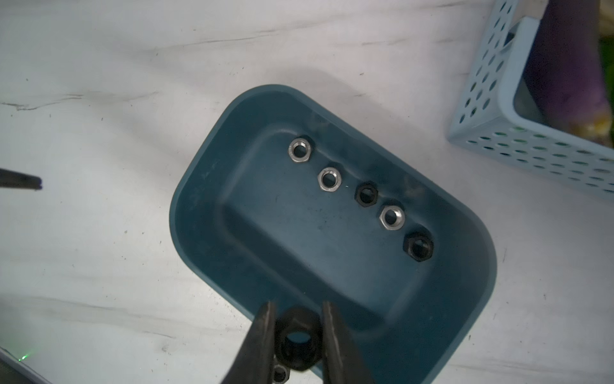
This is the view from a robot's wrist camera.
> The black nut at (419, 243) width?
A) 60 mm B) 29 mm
B
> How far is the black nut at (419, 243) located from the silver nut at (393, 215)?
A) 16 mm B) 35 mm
B
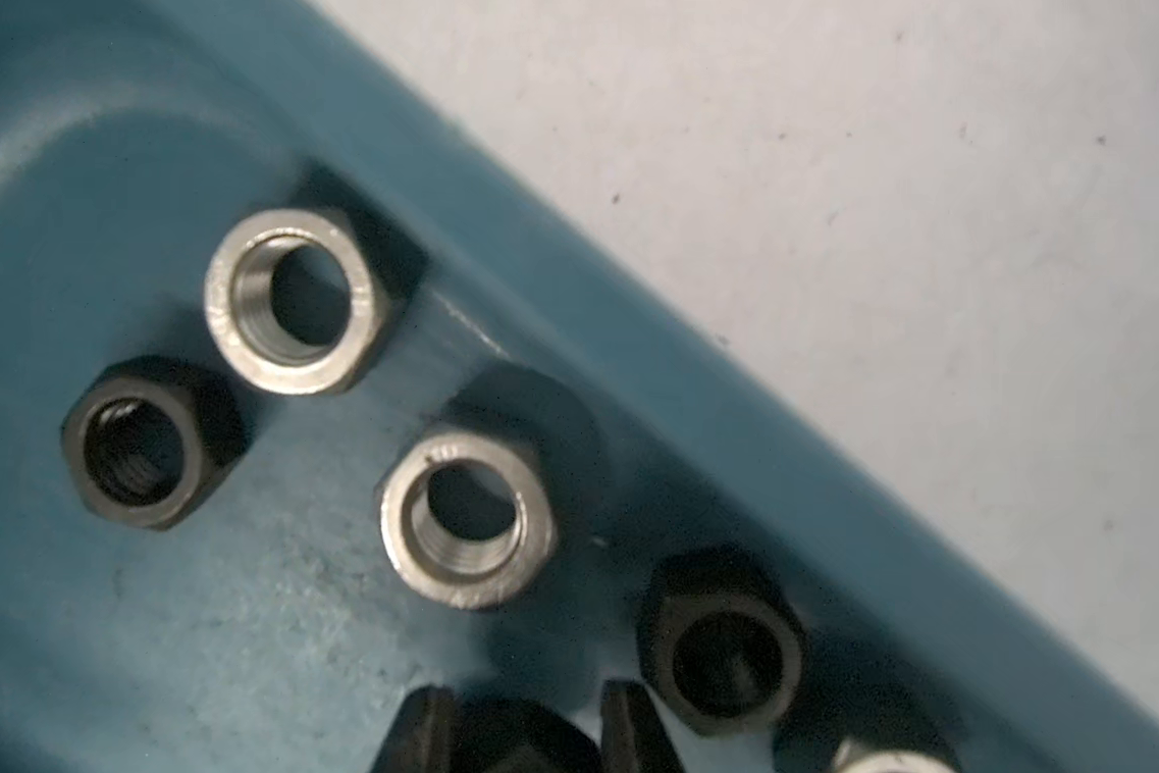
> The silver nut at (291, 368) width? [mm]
23 mm
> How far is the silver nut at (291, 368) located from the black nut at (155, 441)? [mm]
29 mm
